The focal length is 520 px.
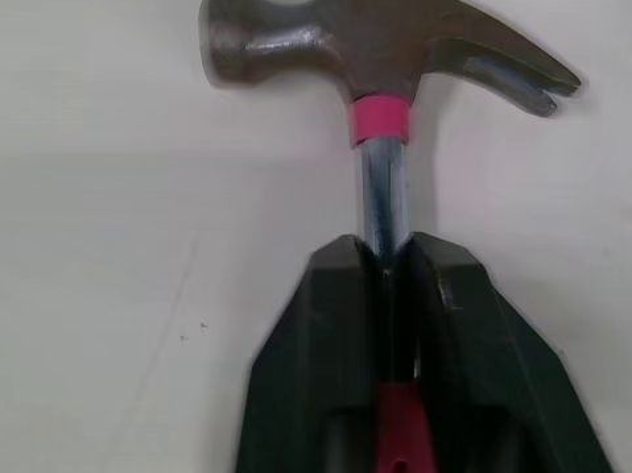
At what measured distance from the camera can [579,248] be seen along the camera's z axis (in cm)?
10.2

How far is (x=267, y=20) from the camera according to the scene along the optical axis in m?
0.10

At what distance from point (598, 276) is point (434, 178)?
3.8cm

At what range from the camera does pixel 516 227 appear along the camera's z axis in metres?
0.10

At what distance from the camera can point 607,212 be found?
103mm

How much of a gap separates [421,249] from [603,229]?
0.144 ft

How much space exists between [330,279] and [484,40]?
61mm

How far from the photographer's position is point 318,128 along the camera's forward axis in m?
0.11

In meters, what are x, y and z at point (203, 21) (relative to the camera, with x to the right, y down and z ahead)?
(-0.022, -0.043, 0.101)

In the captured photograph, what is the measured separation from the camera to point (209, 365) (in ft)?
0.33

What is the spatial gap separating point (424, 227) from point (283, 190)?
0.03 meters

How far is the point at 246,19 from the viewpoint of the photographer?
0.328 feet

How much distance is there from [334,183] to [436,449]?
0.181 feet

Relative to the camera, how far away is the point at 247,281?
4.07 inches

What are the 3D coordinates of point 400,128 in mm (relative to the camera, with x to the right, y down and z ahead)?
(16, -21, 99)

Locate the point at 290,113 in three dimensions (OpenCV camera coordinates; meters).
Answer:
(-0.005, -0.026, 0.109)

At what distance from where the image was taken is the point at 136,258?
105 millimetres

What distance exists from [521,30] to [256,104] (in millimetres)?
60
